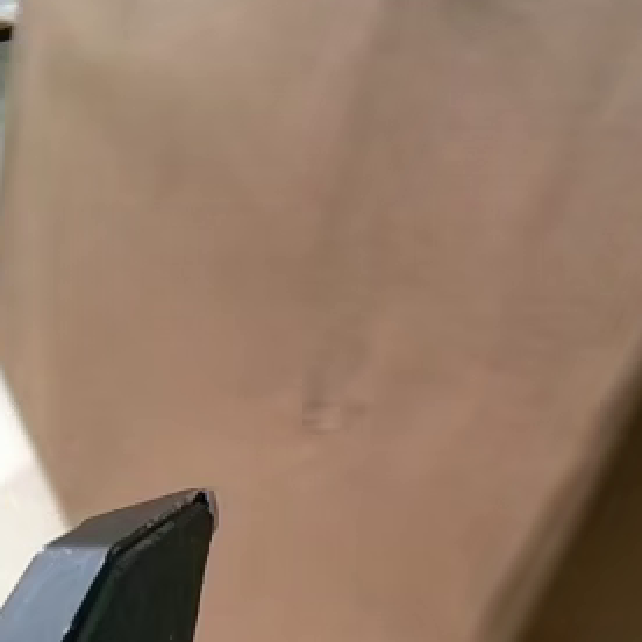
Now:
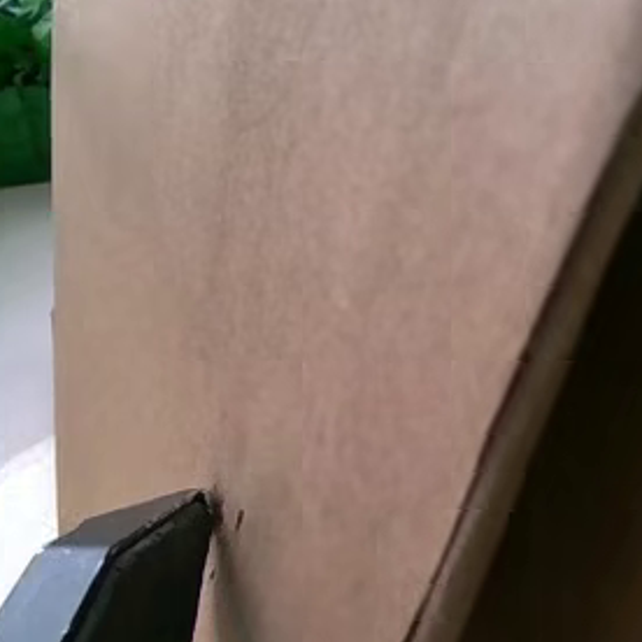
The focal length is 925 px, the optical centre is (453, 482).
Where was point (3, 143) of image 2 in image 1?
out of view
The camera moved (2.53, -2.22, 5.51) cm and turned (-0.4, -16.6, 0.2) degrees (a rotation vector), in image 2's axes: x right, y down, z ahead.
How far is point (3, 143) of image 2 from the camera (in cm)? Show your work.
Match in image 1: out of view, so can't triangulate
Depth ≈ 33.7 cm
